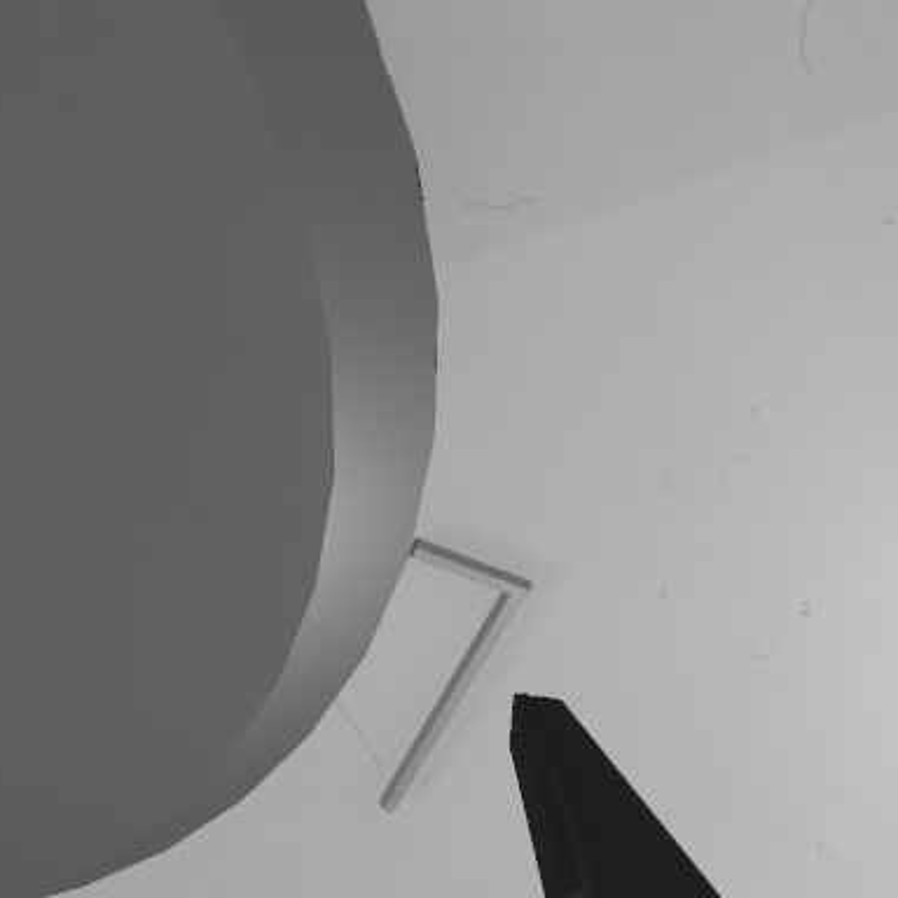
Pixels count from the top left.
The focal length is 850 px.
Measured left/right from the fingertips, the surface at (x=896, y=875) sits 6 inches right.
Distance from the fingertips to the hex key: 4 inches.
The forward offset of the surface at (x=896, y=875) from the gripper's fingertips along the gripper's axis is 3 inches.
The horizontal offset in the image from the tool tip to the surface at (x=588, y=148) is 2 inches right.
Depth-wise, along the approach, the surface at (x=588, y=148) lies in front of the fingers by 3 inches.
